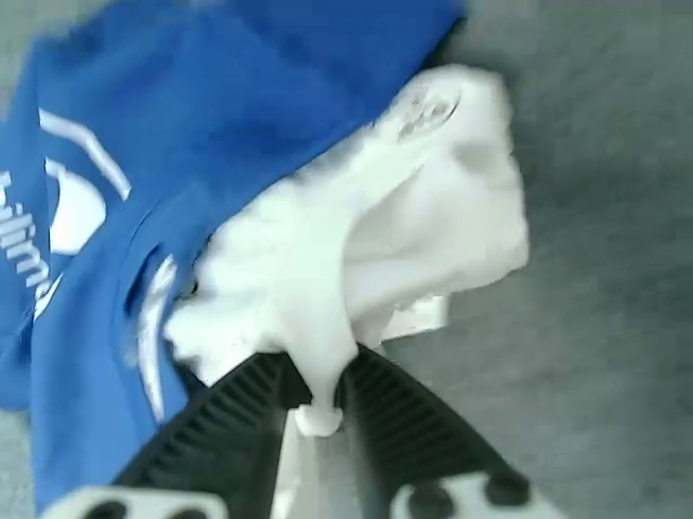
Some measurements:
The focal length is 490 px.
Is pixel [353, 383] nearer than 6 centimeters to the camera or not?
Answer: no
